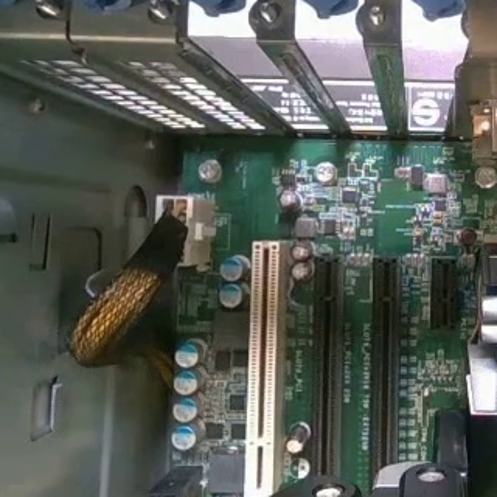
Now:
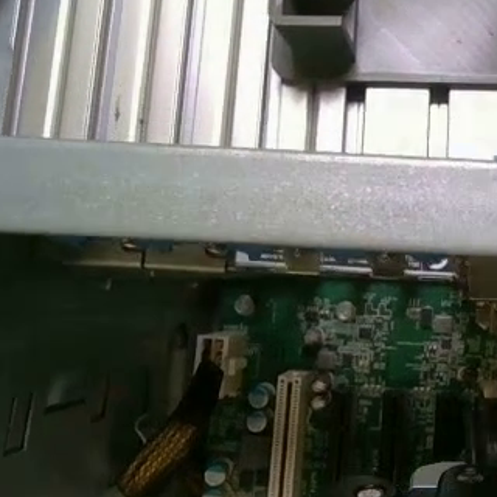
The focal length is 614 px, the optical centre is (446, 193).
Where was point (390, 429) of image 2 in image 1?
[382, 299]
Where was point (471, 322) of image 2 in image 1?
[467, 180]
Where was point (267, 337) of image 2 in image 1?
[238, 205]
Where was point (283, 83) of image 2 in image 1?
out of view
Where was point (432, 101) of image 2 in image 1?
out of view
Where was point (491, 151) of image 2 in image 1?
hidden
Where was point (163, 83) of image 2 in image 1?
out of view
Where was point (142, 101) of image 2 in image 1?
out of view
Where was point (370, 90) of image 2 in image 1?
out of view
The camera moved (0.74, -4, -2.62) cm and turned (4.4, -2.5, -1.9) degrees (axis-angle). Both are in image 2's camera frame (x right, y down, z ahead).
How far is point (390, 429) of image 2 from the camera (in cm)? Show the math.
Match in image 1: (382, 299)
Lens distortion: small
Corrected for the turn = (382, 299) rotated by (-4.4, 2.5, 1.9) degrees = (404, 346)
Disparity in y = 346 - 429 = -83 px
Pixels from centre = 346 - 193 = 153 px
Depth = (focal length * move down - pixels from centre * move ahead) / disparity = (614 * (-4) - 153 * (-2.62)) / (-83) = (-2456 - (-400.86)) / (-83) = -2055.14 / (-83) = 24.8 cm
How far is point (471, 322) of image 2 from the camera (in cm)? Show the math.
Match in image 1: (467, 180)
Lens distortion: small
Corrected for the turn = (467, 180) rotated by (-4.4, 2.5, 1.9) degrees = (494, 228)
Disparity in y = 228 - 322 = -94 px
Pixels from centre = 228 - 193 = 35 px
Depth = (focal length * move down - pixels from centre * move ahead) / disparity = (614 * (-4) - 35 * (-2.62)) / (-94) = (-2456 - (-91.7)) / (-94) = -2364.3 / (-94) = 25.2 cm
